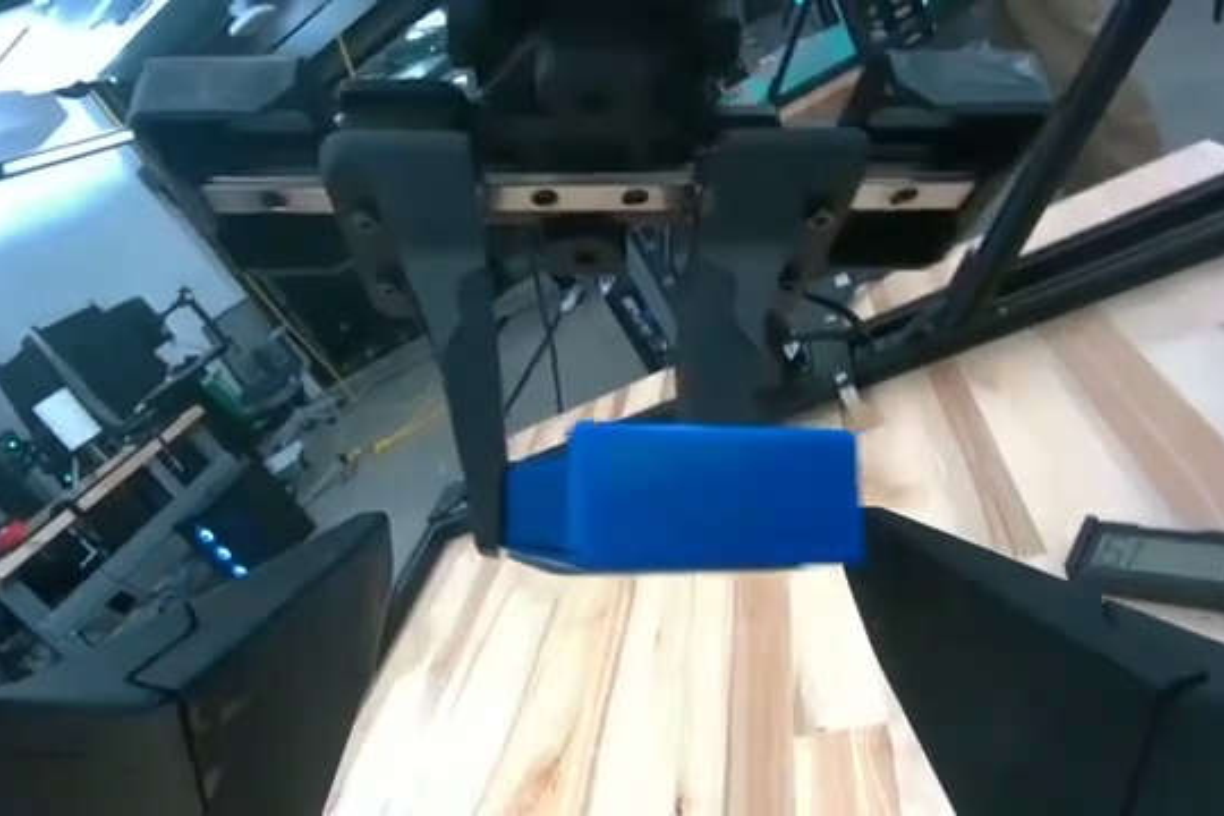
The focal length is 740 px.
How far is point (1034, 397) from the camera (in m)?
0.464
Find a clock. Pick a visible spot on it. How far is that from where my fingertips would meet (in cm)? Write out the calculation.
Where the fingertips would meet: pixel (630, 544), depth ~ 11.0 cm
Clock: pixel (1166, 563), depth ~ 31.1 cm
Forward = object depth - fingertip depth = 31.1 - 11.0 = 20.1 cm
Right of the fingertips ~ 24.9 cm
Down from the fingertips ~ 4.4 cm
Distance = sqrt(forward**2 + right**2 + down**2) = sqrt(20.1**2 + 24.9**2 + 4.4**2) = 32.3 cm
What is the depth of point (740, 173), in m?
0.143
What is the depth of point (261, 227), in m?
0.165
